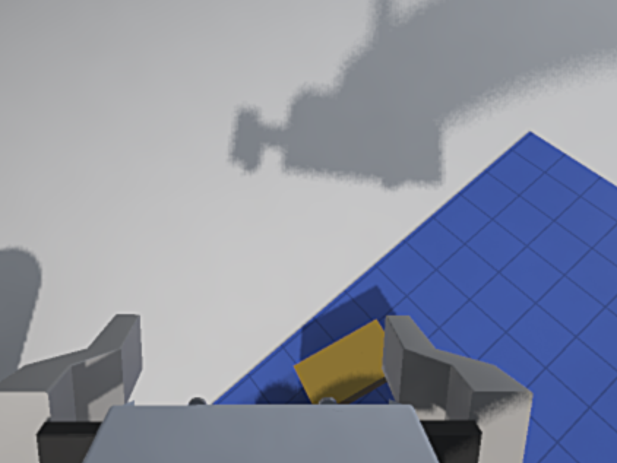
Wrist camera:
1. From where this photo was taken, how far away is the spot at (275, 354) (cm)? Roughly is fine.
33 cm.
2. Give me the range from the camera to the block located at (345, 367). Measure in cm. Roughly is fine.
29 cm.
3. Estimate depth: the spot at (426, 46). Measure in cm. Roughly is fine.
44 cm.
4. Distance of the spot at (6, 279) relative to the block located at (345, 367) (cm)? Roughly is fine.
28 cm.
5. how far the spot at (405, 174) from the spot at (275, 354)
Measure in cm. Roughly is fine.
17 cm.
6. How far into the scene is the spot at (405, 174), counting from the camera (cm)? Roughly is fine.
38 cm.
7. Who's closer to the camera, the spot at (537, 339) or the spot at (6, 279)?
The spot at (537, 339).
